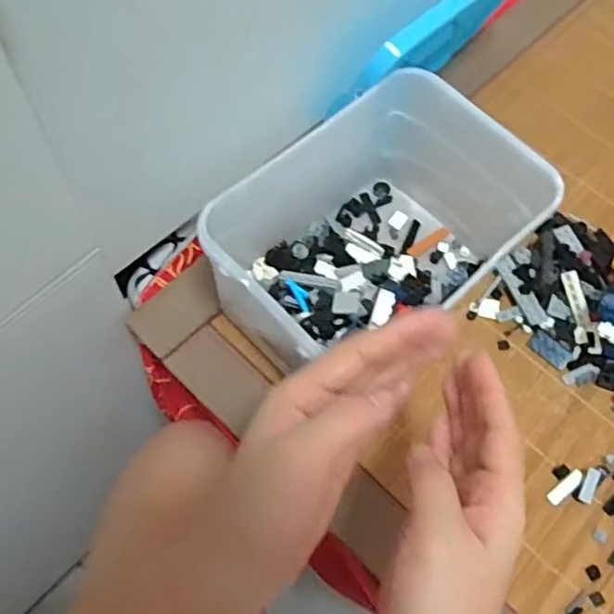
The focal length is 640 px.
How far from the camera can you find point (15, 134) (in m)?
0.332

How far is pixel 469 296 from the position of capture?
1.668ft

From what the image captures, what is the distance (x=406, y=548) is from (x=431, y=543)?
11 mm

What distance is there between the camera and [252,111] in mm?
545

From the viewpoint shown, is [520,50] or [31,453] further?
[520,50]

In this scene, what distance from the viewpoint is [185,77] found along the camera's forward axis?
478 mm

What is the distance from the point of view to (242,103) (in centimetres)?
53.3

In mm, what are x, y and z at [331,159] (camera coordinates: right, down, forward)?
(18, -111, 477)

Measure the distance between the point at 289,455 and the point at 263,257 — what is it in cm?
25.3

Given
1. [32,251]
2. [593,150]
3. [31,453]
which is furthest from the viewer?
[593,150]

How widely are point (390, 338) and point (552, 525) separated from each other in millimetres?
236

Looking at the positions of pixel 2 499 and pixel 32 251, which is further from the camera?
pixel 2 499

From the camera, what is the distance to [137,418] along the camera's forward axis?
58.8cm

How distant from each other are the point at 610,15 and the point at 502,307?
1.227 ft

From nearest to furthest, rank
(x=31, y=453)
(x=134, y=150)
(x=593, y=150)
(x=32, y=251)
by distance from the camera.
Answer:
(x=32, y=251)
(x=134, y=150)
(x=31, y=453)
(x=593, y=150)

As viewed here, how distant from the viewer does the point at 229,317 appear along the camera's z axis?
497 millimetres

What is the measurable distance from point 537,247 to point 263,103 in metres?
0.262

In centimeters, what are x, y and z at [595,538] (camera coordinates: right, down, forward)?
(19.7, 15.7, 43.4)

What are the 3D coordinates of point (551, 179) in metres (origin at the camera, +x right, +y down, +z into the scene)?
(0.165, -0.086, 0.432)

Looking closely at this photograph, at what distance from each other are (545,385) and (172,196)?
0.319m

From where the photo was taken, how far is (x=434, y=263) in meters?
0.529

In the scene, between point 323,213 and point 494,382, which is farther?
point 323,213

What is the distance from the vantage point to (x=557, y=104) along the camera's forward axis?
621mm
